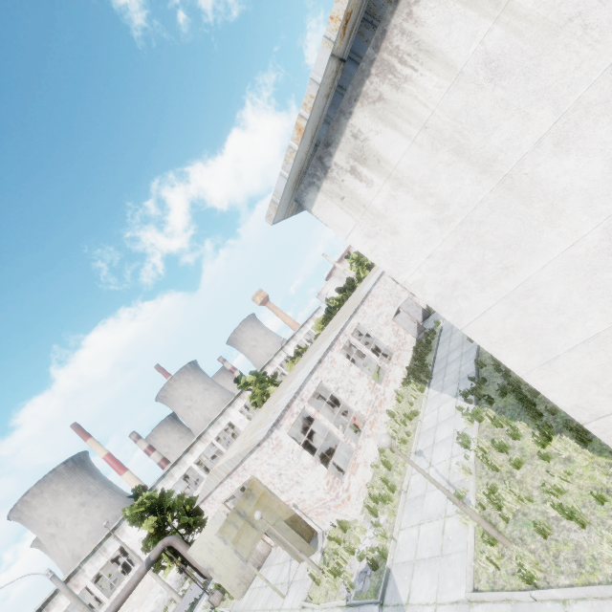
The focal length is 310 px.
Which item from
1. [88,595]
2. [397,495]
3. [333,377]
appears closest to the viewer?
[397,495]

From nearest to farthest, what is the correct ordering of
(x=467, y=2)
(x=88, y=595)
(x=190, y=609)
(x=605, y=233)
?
(x=467, y=2) → (x=605, y=233) → (x=190, y=609) → (x=88, y=595)

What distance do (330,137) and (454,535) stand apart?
976cm

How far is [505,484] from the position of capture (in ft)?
23.6

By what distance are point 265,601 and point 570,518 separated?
14.6 m

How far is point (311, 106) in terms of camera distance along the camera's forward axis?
4.58 metres

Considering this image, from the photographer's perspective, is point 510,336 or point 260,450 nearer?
point 510,336

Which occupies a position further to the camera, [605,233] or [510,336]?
[510,336]

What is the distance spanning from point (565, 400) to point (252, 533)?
13664 millimetres

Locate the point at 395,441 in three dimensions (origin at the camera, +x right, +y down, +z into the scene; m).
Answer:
(4.18, 6.33, 14.31)

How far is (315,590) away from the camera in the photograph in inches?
451

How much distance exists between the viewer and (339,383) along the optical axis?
16.6 m

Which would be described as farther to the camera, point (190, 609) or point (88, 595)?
point (88, 595)

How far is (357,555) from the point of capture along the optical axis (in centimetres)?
981

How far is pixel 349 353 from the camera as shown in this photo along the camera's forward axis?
77.6 ft

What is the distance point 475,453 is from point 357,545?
5.44 metres

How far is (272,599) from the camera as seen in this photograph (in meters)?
13.9

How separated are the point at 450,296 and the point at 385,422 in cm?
1186

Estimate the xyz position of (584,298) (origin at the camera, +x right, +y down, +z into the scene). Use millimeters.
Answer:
(4202, -108, 4613)

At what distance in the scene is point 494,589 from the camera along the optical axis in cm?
613

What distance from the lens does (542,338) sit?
16.8 ft

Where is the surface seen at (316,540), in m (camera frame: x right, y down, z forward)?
(0.51, 10.82, 14.10)

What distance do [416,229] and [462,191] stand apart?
86cm
